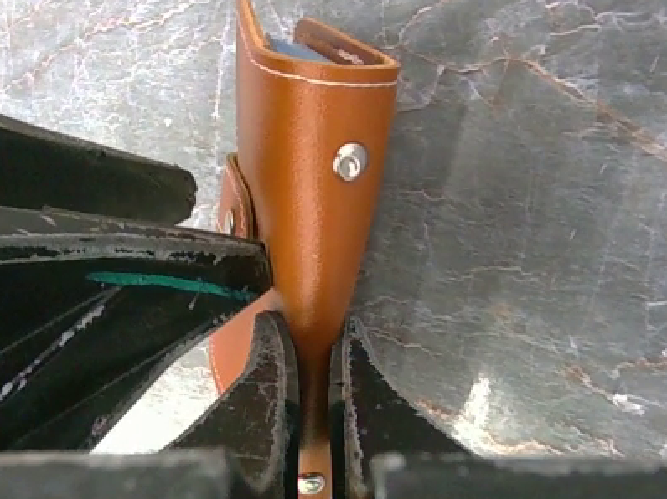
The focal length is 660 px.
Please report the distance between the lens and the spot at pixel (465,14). 0.156 m
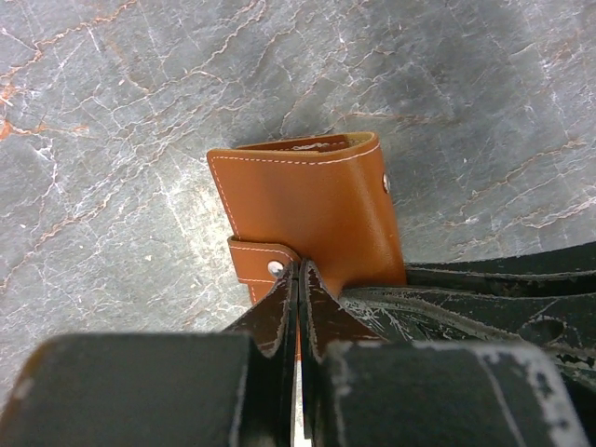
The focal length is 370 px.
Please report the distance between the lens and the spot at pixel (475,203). 0.177 m
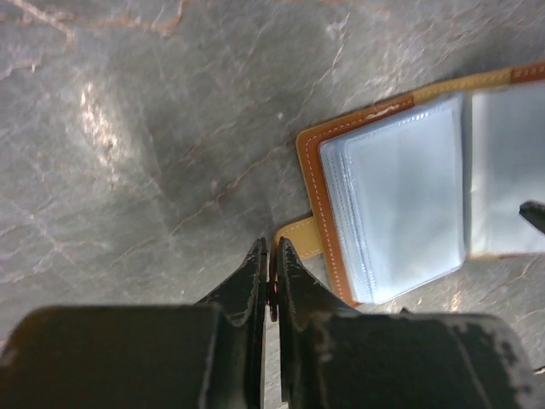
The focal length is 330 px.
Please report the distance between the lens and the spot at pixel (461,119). 0.153 m
